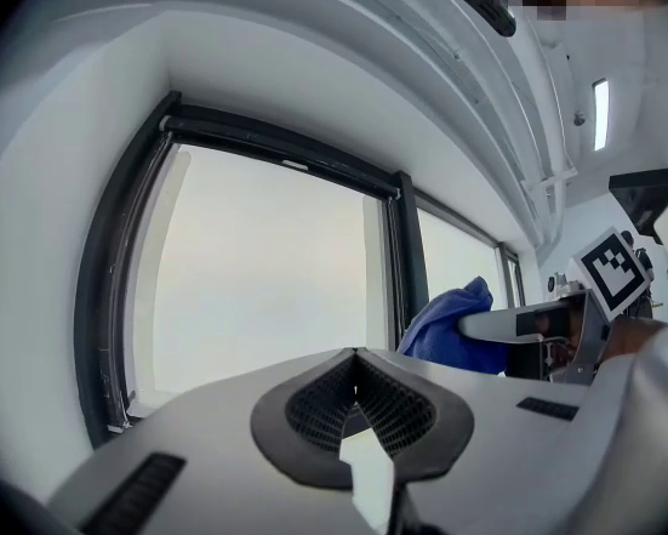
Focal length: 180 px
The depth of point (329, 237) is sixty-three centimetres.
Comparing how far point (238, 208) and the cloth at (454, 324) are from the camera, the farther is point (238, 208).
Of the pair point (220, 339) and point (392, 323), the one farther out is point (392, 323).
